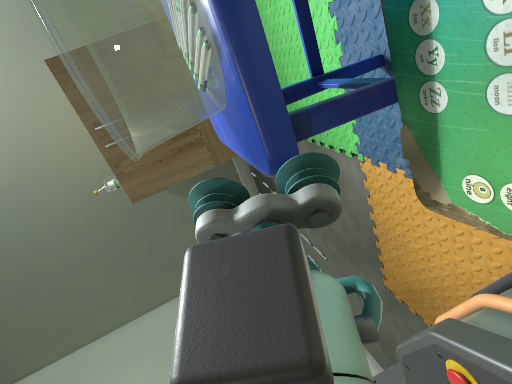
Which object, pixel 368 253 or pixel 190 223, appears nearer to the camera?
pixel 368 253

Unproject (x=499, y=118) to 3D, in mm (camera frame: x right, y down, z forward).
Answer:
(153, -46, 185)

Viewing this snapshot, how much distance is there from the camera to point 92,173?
6.435 feet

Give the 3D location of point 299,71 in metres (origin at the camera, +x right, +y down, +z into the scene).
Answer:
(0.131, -0.362, 0.886)

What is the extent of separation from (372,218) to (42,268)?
2.227m

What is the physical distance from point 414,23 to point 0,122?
2.209 m

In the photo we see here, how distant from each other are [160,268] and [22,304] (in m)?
0.950

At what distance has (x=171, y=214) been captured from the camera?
223.7cm

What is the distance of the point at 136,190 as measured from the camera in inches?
65.42

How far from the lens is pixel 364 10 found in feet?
1.821

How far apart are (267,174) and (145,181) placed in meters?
1.490

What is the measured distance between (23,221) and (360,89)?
90.39 inches

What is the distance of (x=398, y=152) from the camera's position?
0.643 meters

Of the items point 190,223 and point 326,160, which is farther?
point 190,223

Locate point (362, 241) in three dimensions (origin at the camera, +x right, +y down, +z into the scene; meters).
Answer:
(0.374, 0.174, 1.034)

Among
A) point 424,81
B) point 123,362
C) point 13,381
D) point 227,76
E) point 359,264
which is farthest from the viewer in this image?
point 13,381

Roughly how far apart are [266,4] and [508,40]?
34.51 inches

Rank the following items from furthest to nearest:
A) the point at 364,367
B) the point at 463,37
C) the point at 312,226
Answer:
the point at 463,37
the point at 312,226
the point at 364,367

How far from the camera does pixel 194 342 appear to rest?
6.2 centimetres

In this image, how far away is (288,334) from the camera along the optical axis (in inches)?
2.27

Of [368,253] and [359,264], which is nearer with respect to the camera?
[368,253]

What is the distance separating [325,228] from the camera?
1325 mm

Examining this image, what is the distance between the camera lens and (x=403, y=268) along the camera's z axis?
0.845 m
